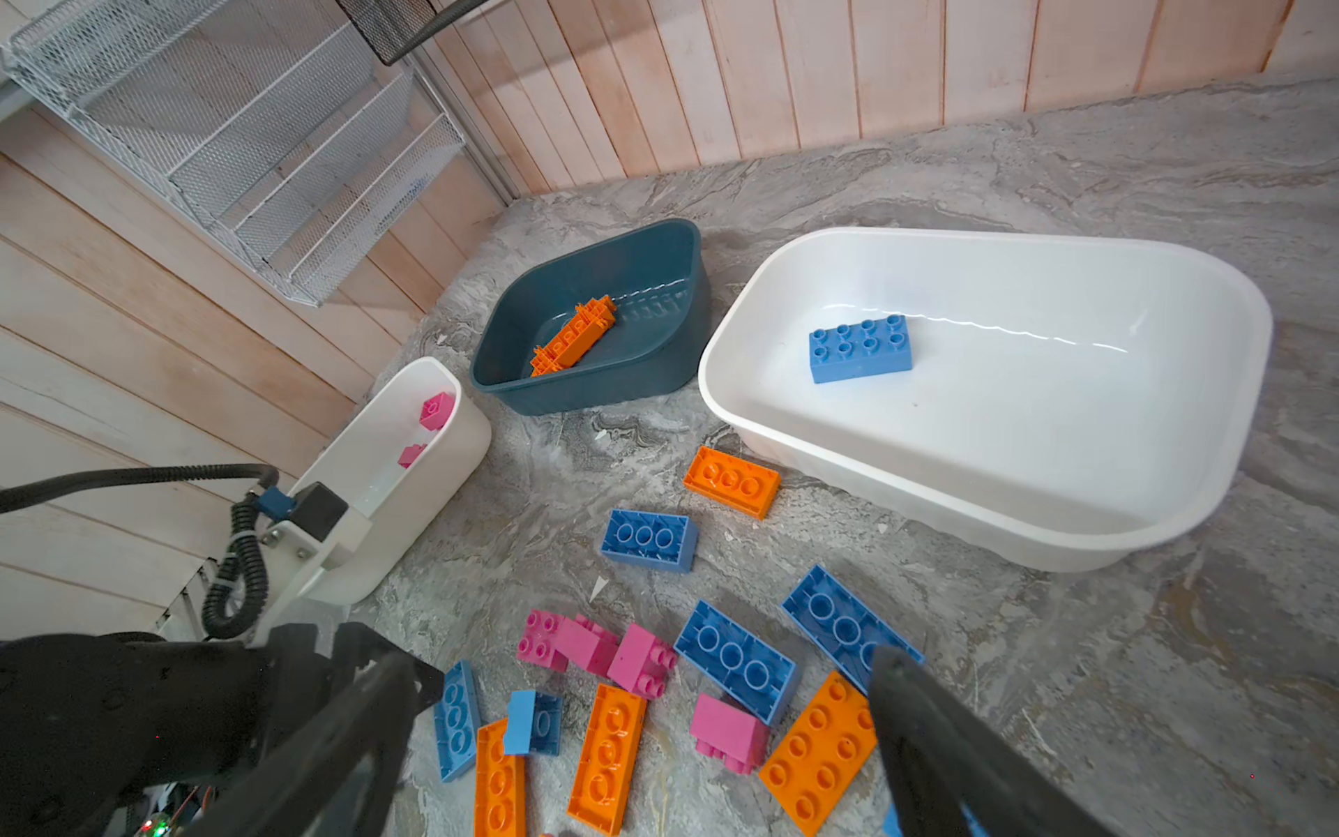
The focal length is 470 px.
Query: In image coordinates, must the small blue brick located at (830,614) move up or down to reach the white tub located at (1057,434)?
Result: up
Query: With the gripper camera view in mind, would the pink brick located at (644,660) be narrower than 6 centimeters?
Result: yes
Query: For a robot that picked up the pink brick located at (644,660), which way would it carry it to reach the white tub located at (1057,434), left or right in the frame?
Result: right
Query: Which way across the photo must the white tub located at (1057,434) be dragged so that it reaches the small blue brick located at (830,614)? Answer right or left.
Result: left
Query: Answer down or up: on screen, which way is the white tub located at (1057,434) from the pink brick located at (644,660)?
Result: up
